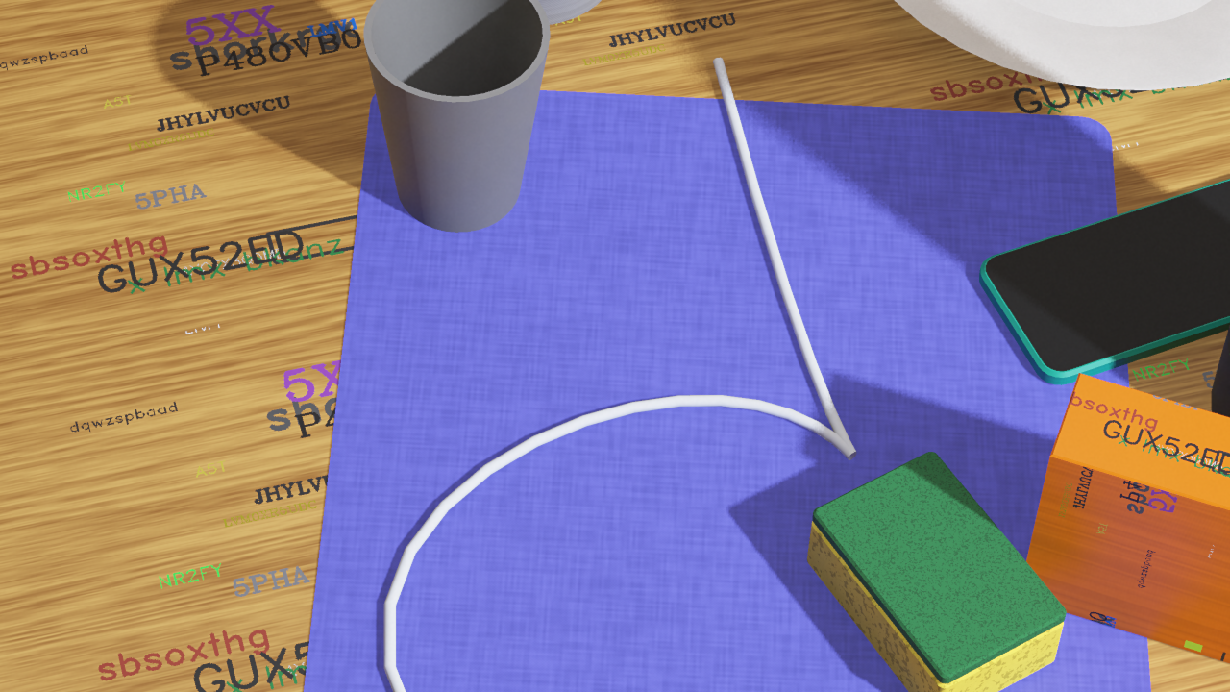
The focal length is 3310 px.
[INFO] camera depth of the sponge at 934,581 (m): 1.24
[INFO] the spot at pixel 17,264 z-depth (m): 1.37
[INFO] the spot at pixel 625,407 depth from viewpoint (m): 1.33
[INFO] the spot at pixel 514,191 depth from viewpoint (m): 1.38
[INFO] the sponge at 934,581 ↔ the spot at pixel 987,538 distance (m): 0.03
